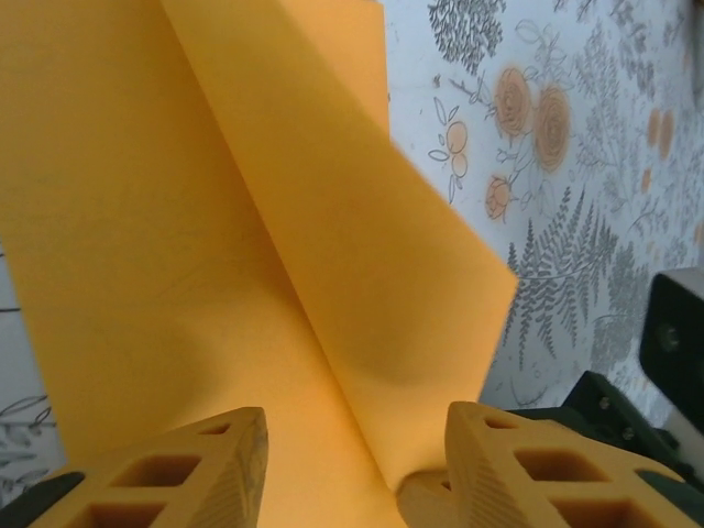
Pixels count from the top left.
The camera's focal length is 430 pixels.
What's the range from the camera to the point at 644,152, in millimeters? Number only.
311
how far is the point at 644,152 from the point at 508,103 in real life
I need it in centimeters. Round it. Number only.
20
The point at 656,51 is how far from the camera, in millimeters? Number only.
297
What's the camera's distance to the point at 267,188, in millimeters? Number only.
98
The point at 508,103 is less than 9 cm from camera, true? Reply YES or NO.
NO.
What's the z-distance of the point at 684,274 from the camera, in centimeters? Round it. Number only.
13
